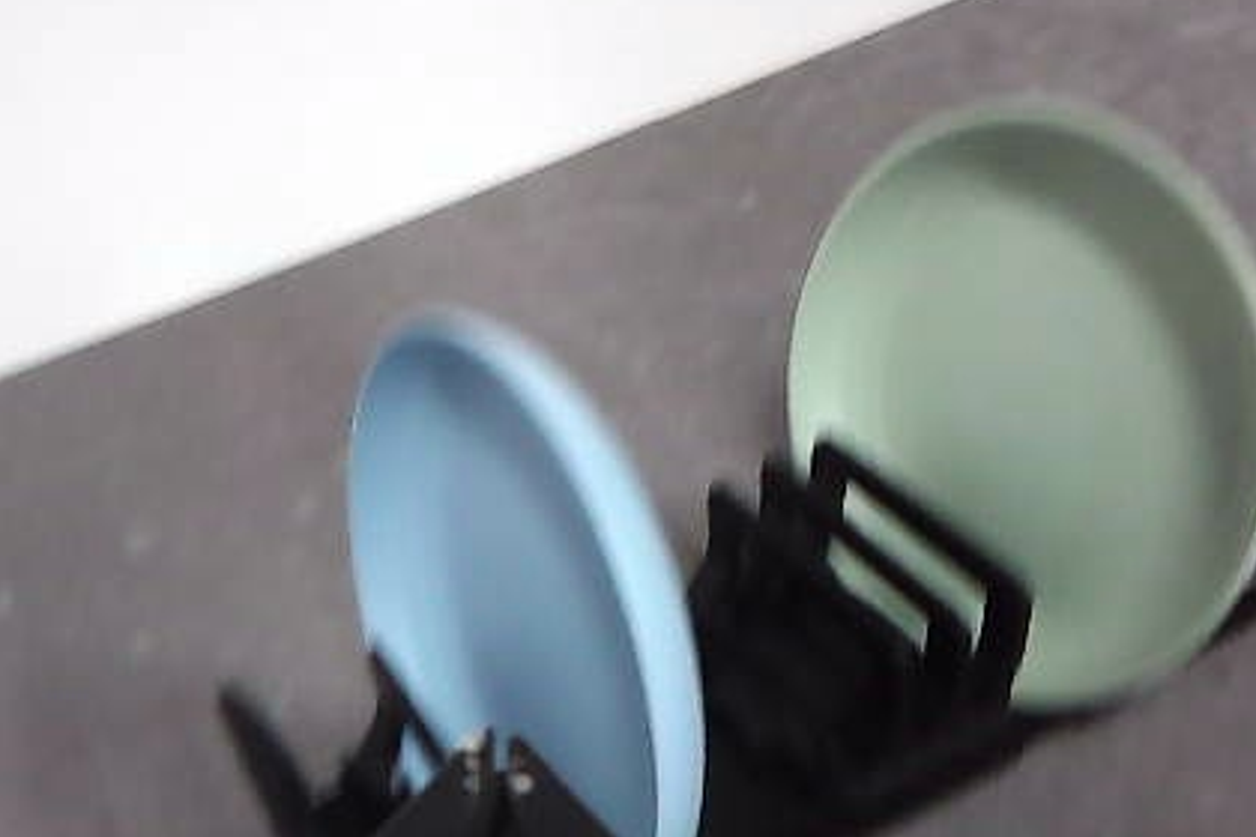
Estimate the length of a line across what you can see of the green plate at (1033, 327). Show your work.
Real size ≈ 18.7 cm
Edges: (869, 172), (1239, 587)
Apparent size = √((1239 - 869)² + (587 - 172)²) = 556 px
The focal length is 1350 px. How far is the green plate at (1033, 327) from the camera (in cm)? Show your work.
Distance = focal length × real size / apparent size = 1350 × 18.7 / 556 = 45.4 cm
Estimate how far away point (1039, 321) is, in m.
0.476
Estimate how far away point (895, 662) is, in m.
0.430
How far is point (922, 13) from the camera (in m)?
0.931
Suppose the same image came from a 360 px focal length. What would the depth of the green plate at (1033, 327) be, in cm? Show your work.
Distance = focal length × real size / apparent size = 360 × 18.7 / 556 = 12.1 cm
